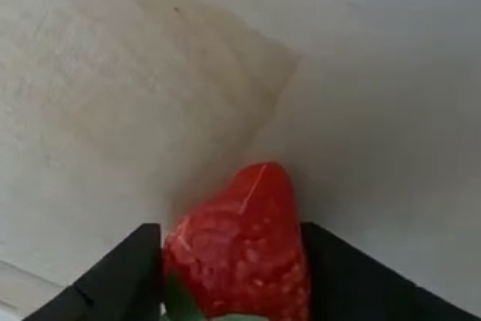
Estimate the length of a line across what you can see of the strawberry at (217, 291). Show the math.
Physical size ≈ 2.7 cm
Edge pixels: (166, 300), (307, 277)
Apparent size = √((307 - 166)² + (300 - 277)²) = 143 px
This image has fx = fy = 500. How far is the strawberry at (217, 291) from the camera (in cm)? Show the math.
Depth = focal length × physical size / apparent size = 500 × 2.7 / 143 = 9.4 cm
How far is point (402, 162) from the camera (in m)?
0.10
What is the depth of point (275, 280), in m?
0.09
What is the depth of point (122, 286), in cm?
7.5
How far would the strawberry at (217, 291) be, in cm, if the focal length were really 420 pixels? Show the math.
Depth = focal length × physical size / apparent size = 420 × 2.7 / 143 = 7.9 cm
